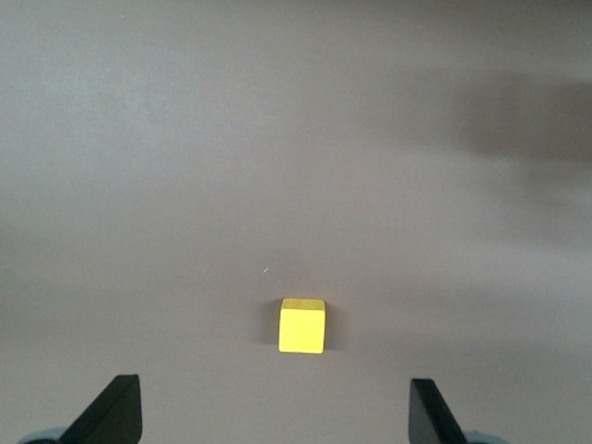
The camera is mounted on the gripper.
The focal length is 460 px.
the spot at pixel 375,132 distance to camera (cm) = 53.6
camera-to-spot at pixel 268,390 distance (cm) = 56.7
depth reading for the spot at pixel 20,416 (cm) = 58.3
